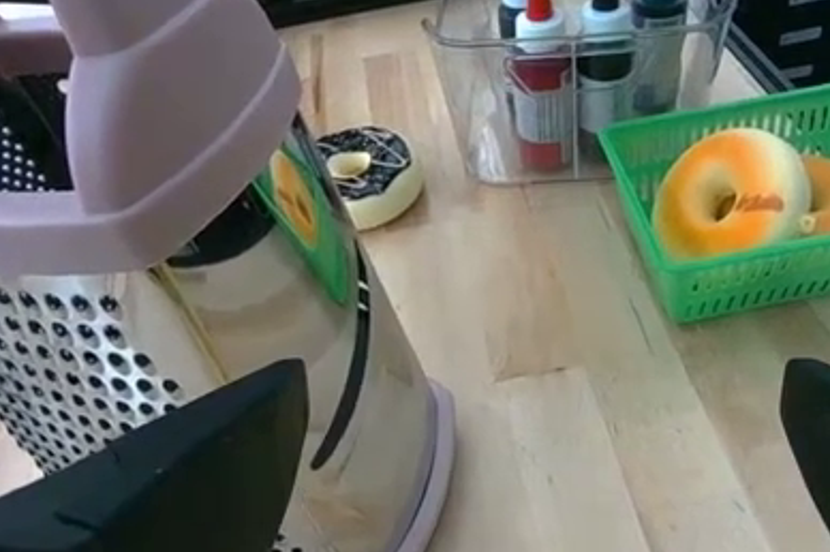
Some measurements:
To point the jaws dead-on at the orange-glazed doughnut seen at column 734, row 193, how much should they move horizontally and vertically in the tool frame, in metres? 0.11 metres to the right; 0.03 metres down
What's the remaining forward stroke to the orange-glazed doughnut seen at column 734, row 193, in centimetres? 24 centimetres
